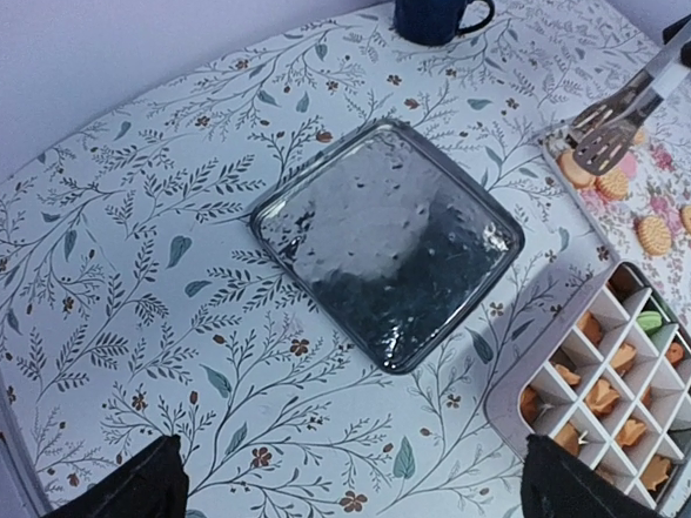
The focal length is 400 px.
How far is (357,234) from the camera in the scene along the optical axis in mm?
337

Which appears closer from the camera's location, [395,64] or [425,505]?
[425,505]

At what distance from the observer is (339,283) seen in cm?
32.0

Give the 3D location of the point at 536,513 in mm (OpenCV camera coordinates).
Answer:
(48, 64, 79)

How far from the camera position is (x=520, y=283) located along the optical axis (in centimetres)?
33.3

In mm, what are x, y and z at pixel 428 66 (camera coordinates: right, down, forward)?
(97, -228, 429)

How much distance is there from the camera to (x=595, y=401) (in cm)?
26.0

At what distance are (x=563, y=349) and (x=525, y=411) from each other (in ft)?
0.219

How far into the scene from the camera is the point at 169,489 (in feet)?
0.269

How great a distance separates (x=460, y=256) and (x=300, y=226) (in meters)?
0.139

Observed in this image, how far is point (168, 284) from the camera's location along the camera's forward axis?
0.313 meters

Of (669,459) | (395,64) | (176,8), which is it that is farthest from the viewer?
(395,64)

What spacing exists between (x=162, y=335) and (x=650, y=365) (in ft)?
1.335

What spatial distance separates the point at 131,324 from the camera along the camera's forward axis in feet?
0.975

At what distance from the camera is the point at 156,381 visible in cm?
28.2

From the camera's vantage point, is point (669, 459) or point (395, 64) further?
point (395, 64)

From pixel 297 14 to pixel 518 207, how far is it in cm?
35.5

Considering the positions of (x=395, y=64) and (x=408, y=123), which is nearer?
(x=408, y=123)

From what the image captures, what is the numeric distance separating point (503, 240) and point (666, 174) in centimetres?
30.0

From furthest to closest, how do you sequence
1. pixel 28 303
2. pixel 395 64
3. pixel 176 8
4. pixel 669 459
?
pixel 395 64, pixel 176 8, pixel 28 303, pixel 669 459

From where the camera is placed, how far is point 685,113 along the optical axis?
1.535 feet

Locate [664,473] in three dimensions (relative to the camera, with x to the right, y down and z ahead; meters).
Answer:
(0.268, 0.182, 0.229)

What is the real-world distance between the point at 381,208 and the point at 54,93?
0.360 meters
